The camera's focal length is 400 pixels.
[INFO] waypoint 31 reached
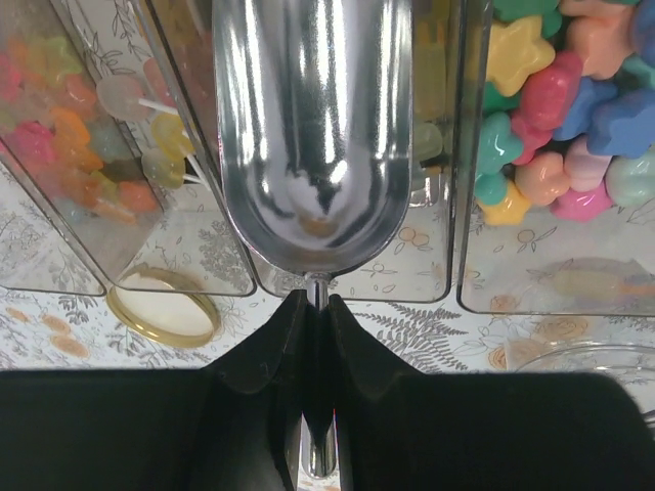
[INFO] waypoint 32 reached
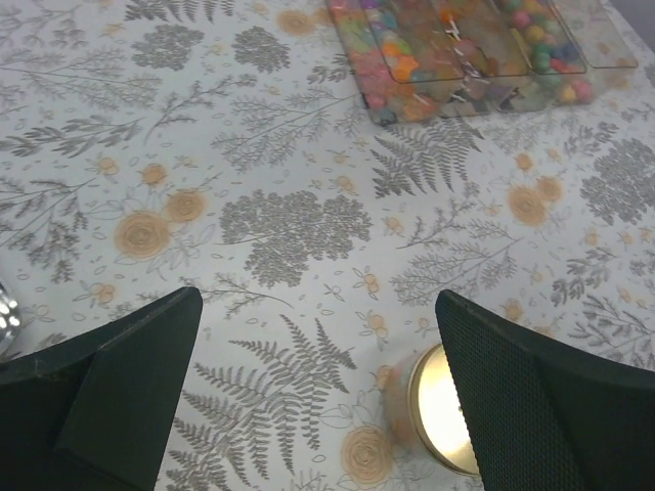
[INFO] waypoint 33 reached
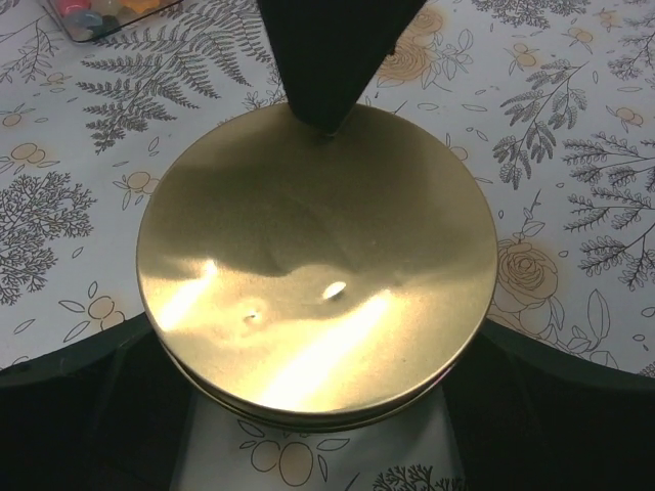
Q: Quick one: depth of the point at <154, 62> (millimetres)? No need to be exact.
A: 220mm.
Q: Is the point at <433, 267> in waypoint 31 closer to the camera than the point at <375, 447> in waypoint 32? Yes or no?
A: Yes.
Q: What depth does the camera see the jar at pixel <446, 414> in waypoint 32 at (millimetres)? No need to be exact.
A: 244mm.
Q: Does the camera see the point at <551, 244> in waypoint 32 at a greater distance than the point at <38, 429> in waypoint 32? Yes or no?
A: Yes.
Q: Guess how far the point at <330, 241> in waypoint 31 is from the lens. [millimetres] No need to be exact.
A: 116mm.
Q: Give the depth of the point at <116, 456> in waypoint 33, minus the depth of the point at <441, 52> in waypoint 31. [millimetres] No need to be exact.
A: -57mm.
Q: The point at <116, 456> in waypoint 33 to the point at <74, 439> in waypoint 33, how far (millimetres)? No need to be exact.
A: 18mm.
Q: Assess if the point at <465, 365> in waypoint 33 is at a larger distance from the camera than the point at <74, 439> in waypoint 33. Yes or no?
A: Yes.
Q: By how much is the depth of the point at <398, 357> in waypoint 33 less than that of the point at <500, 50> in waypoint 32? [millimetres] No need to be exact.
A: 417mm.
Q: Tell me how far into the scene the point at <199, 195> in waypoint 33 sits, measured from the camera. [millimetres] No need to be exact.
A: 95mm.
